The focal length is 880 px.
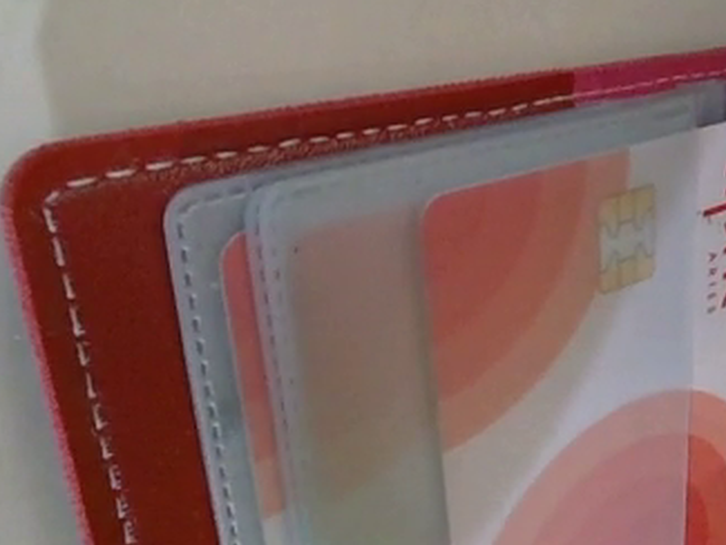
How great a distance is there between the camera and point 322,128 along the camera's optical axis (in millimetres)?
85

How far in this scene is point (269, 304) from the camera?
8.0 cm

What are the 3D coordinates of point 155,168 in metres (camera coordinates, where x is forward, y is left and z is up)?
(0.077, 0.017, 0.009)

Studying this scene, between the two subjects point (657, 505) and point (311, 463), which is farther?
point (657, 505)

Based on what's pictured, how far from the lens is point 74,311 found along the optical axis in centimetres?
7.5

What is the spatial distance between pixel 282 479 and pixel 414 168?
0.105 feet

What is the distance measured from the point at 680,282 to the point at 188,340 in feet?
0.19

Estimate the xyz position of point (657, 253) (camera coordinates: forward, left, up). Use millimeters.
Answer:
(100, -35, 2)

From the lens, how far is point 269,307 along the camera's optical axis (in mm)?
80

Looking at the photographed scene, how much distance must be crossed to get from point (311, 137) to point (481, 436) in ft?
0.12

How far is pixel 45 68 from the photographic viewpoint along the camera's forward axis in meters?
0.07

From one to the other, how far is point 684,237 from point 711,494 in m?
0.04

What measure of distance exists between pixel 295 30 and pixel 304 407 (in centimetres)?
3.5

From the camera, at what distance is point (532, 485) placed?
0.326ft

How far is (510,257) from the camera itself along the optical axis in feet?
0.29

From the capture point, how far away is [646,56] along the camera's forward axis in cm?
10.4

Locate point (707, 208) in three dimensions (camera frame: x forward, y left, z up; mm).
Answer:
(102, -42, 8)

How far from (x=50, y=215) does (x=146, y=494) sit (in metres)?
0.03

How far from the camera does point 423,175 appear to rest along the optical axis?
8.4 centimetres

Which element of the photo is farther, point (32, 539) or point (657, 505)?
point (657, 505)
